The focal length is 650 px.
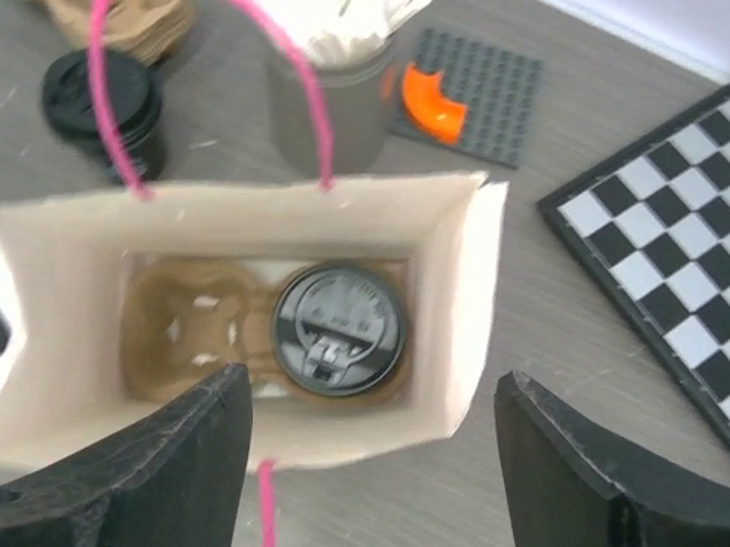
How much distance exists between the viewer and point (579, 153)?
0.624m

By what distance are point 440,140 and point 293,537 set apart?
373 mm

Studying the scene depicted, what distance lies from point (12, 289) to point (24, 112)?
38.7 cm

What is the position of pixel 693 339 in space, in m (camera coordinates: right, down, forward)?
(0.282, 0.057, 0.538)

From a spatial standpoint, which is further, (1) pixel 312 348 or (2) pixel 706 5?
(2) pixel 706 5

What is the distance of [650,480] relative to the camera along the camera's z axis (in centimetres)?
8.0

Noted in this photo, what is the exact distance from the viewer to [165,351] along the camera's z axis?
1.498ft

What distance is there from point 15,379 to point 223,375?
0.195m

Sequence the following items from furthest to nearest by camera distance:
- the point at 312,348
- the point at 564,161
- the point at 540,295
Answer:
1. the point at 564,161
2. the point at 540,295
3. the point at 312,348

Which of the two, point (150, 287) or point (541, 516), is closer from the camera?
point (541, 516)

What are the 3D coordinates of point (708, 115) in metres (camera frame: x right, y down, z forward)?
(0.338, -0.155, 0.626)

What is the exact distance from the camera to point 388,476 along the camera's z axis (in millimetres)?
504

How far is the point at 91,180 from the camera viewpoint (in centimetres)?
58.2

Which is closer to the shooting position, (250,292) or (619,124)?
(250,292)

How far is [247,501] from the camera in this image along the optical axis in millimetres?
492

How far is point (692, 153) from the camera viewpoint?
608mm

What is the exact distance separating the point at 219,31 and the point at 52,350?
0.430 meters

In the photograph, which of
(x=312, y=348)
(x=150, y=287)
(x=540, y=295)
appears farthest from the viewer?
(x=540, y=295)

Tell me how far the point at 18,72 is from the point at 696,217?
64.5 centimetres

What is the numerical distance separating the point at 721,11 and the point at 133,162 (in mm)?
579

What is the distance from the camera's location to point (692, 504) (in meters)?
0.070

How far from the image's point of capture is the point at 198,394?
123 millimetres

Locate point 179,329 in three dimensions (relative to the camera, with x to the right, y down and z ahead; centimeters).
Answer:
(-13.3, 4.1, 46.5)
